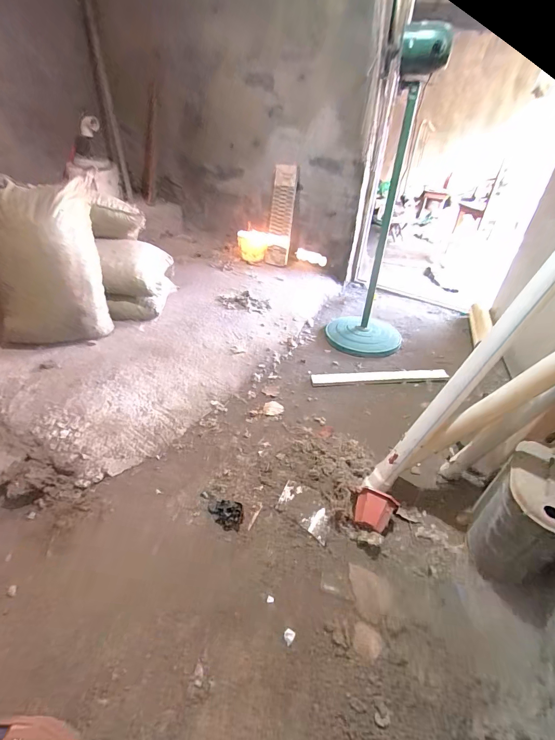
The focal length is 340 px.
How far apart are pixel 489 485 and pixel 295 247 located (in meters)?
1.785

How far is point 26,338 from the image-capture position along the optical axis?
139.6cm

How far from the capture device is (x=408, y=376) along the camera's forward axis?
1.485m

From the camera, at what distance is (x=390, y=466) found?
0.978 meters

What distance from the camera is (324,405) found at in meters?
1.370

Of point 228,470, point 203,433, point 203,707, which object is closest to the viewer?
point 203,707

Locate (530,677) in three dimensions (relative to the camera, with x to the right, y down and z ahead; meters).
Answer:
(0.526, 0.639, 0.702)

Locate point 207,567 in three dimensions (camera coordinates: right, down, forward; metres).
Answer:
(-0.180, 0.508, 0.870)

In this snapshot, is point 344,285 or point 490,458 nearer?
point 490,458

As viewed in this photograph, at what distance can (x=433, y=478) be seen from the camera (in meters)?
1.110

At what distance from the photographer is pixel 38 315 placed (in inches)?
54.12

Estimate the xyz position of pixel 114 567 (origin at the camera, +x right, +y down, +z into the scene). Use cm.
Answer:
(-42.7, 51.5, 88.2)

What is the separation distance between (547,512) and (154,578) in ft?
3.052

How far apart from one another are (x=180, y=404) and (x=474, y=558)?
1063 mm

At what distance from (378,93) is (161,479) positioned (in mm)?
1567

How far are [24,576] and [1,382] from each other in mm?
703

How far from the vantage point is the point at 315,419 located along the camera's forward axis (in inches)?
51.32

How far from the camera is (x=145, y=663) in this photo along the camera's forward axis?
0.715 meters

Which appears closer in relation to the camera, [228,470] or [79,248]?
[228,470]

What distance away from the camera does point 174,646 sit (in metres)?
0.741

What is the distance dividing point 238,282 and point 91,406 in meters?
1.169

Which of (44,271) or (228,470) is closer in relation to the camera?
(228,470)

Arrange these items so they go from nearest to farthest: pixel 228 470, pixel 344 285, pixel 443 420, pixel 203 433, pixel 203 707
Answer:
pixel 203 707
pixel 443 420
pixel 228 470
pixel 203 433
pixel 344 285
